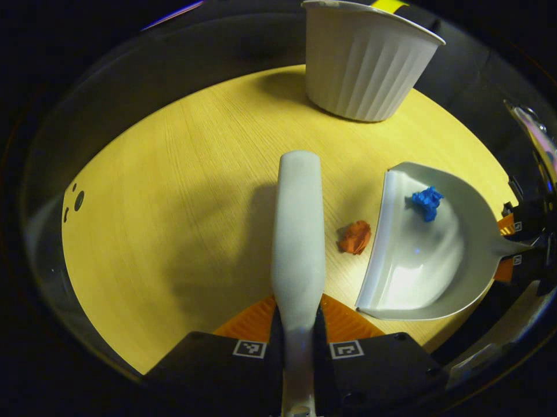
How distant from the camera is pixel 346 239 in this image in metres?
0.193

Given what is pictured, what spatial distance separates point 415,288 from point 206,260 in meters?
0.258

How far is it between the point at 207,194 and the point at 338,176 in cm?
17.5

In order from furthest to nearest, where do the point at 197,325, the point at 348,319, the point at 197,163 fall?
the point at 197,163
the point at 197,325
the point at 348,319

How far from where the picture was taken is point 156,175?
24.5 cm

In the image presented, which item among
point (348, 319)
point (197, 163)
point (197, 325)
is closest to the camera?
point (348, 319)

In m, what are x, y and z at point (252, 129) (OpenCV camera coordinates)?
(-0.044, -0.146, 0.275)

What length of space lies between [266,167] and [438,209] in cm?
25.7

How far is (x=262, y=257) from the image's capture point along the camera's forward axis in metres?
0.196

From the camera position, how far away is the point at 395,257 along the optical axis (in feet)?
0.601

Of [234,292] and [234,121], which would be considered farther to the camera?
[234,121]

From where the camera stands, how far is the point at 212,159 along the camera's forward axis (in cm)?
25.4

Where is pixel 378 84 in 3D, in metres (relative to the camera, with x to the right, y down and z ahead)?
(0.135, -0.203, 0.178)

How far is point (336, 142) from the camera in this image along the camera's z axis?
25.7 centimetres

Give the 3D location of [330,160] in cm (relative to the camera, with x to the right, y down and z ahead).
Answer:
(7.2, -7.8, 24.5)

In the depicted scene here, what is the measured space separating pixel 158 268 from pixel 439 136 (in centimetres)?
56.3

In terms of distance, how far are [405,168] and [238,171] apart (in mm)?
234

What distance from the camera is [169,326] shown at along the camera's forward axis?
16.2 cm

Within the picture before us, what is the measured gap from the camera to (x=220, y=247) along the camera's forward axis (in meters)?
0.202

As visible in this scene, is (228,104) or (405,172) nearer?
(405,172)

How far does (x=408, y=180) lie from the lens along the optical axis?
218mm

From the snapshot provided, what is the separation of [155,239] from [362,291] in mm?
269

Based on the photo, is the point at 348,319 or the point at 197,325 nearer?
the point at 348,319
